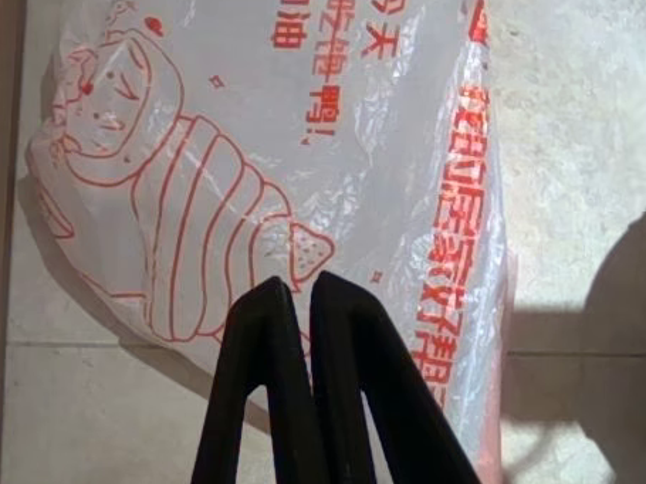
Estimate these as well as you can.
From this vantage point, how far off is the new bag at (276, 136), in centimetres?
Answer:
The new bag at (276, 136) sits about 56 cm away.
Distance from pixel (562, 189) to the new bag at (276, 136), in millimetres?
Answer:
About 277 mm.
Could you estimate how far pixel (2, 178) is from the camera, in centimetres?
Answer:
Maybe 64 cm.
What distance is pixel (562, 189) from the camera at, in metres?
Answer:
Maybe 0.74 m.
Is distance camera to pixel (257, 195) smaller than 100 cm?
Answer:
Yes
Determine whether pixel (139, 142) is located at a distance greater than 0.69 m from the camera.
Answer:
No
